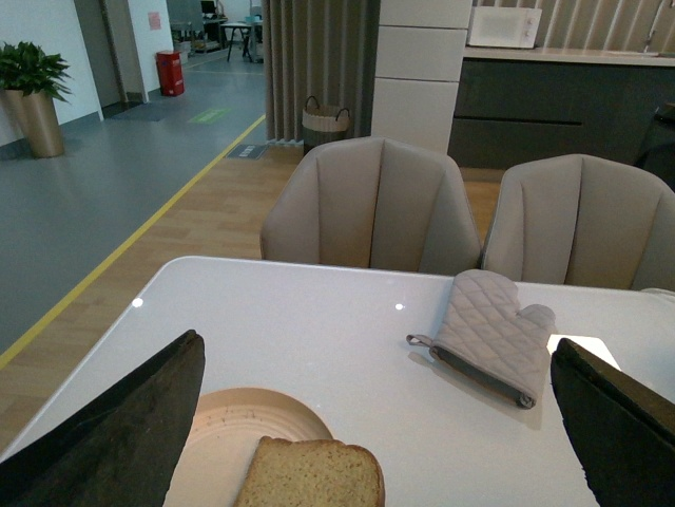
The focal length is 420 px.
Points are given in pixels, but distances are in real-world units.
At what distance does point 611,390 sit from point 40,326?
6.644ft

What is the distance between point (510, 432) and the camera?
0.473 metres

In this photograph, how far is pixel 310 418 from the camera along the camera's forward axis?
0.464m

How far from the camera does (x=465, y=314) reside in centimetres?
62.0

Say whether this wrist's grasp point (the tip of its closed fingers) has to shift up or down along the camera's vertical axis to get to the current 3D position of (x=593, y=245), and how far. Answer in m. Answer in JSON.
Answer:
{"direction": "up", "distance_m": 0.051}

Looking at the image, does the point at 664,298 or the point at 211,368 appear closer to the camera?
the point at 211,368

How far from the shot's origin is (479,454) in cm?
44.9

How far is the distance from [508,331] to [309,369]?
0.929 ft

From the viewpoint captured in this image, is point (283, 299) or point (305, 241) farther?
point (305, 241)

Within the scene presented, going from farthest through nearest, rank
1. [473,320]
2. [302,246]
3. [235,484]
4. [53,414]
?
[302,246]
[473,320]
[53,414]
[235,484]

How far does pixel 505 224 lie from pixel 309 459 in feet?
2.035

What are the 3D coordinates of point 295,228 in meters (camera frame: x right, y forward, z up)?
(-0.088, 0.903, 0.066)

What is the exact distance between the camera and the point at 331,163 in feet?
2.938

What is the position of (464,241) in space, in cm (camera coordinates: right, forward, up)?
(25.5, 84.1, 3.6)

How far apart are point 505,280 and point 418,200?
26.9 centimetres

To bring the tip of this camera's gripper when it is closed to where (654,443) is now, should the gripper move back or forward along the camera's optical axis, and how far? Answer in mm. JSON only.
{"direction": "back", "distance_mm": 30}

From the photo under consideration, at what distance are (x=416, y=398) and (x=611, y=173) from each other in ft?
2.201

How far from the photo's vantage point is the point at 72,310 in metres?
1.772

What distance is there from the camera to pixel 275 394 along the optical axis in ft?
1.594

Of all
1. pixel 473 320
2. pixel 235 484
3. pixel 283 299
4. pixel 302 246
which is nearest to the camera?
pixel 235 484

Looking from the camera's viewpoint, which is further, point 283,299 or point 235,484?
point 283,299

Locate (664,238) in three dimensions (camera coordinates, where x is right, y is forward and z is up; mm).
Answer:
(654, 832, 43)

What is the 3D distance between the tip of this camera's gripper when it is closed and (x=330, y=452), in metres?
0.343

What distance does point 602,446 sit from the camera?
8.2 centimetres

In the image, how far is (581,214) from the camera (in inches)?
34.30

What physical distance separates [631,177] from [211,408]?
89.8 cm

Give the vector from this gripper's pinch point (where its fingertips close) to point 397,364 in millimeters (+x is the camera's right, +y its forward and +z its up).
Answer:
(73, 472, -122)
